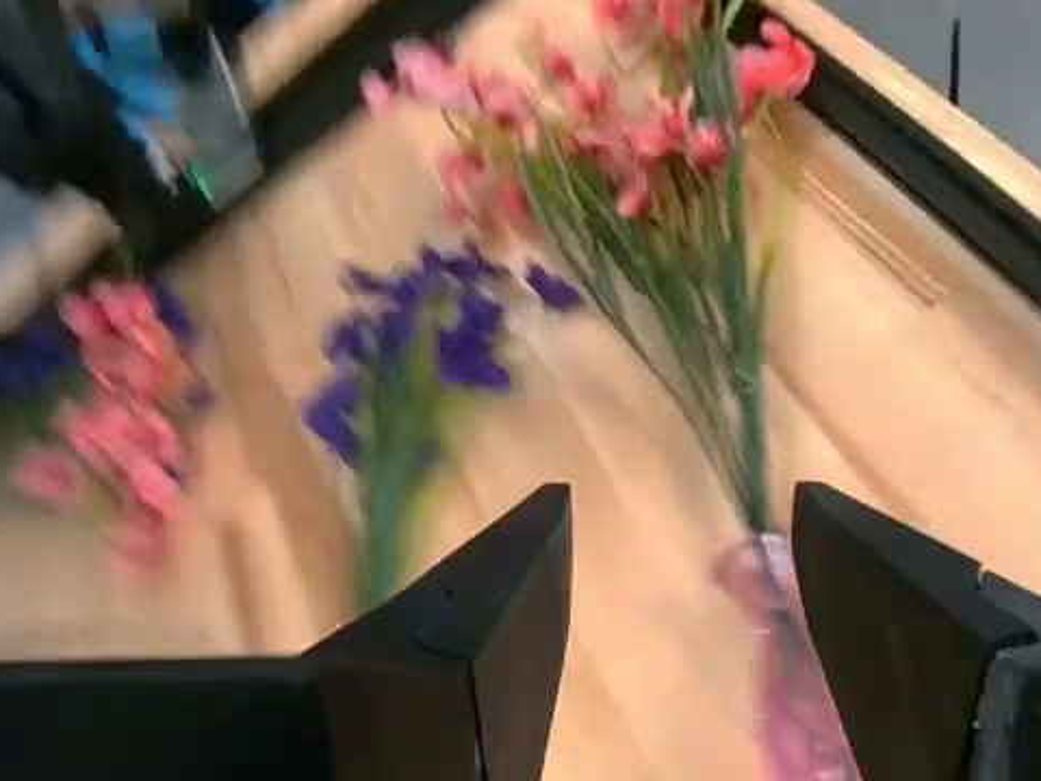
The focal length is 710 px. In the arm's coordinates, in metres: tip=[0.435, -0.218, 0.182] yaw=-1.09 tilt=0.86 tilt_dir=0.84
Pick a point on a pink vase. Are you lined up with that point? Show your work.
Pink vase: pixel (770, 651)
Going straight down, the gripper lands at: (840, 627)
Error right in the picture ≈ -0.027 m
Error up in the picture ≈ -0.007 m
Picture right, in the arm's axes = (cos(yaw), sin(yaw)) = (cos(-1.09), sin(-1.09)) = (0.462, -0.887)
Picture up, in the arm's axes = (-sin(yaw), cos(yaw)) = (0.887, 0.462)
Move = error right * picture right + error up * picture up = -0.027 * (0.462, -0.887) + (-0.007) * (0.887, 0.462) = (-0.019, 0.021) m
New position = tip + move = (0.435, -0.218) + (-0.019, 0.021) = (0.416, -0.197) m
Length of the move = sqrt((-0.019)^2 + 0.021^2) = 0.028 m
Lined up (within 0.02 m)? 0.028 >= 0.02, so no
